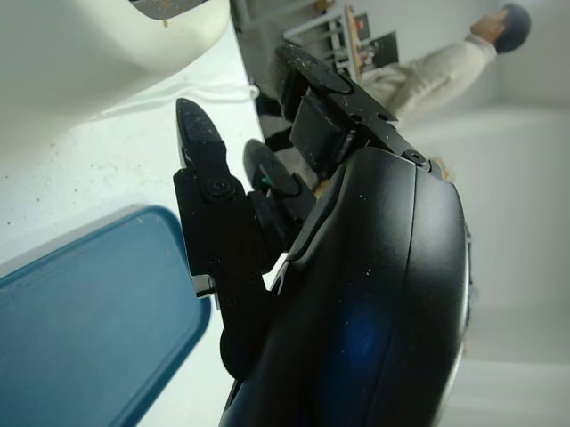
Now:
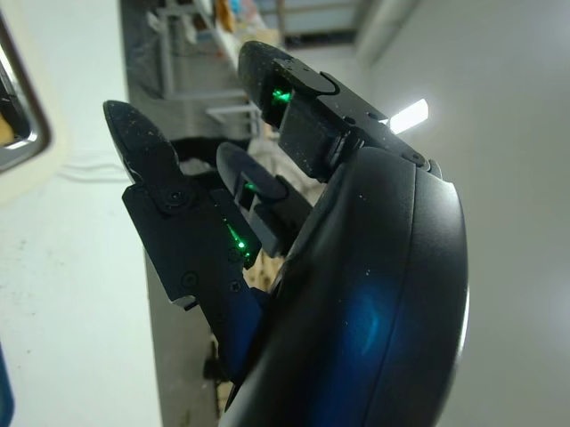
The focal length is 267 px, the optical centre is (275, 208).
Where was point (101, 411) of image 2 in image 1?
hidden
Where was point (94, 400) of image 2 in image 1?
hidden
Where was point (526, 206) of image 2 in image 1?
out of view
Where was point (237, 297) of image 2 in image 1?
on the gripper
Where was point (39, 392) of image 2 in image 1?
hidden
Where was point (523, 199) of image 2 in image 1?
out of view
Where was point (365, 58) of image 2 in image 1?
out of view
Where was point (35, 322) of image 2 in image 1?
hidden
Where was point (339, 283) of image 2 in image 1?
on the gripper
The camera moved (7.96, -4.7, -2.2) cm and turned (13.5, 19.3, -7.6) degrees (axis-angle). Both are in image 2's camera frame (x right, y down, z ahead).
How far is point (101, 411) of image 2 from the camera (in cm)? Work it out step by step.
In image 1: hidden, so can't triangulate
Depth by eye ~ 41.7 cm
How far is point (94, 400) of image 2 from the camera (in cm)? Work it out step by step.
In image 1: hidden, so can't triangulate
Depth by eye ~ 40.4 cm
